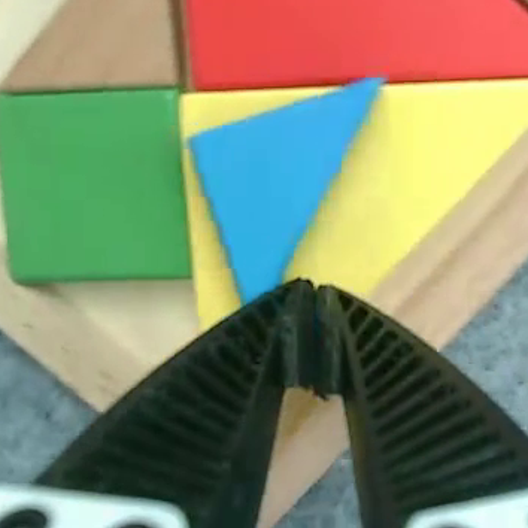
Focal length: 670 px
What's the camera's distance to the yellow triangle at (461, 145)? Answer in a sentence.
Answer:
The distance between the camera and the yellow triangle at (461, 145) comes out to 11.6 cm.
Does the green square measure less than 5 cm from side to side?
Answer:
Yes
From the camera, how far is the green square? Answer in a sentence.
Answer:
The photo places the green square at a depth of 12.0 cm.
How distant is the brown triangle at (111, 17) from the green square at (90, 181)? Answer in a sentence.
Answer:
The green square and the brown triangle at (111, 17) sit about 2.9 cm from each other.
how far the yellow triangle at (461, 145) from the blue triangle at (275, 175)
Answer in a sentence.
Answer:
Measured in 3D, the distance from the yellow triangle at (461, 145) to the blue triangle at (275, 175) is 3.3 cm.
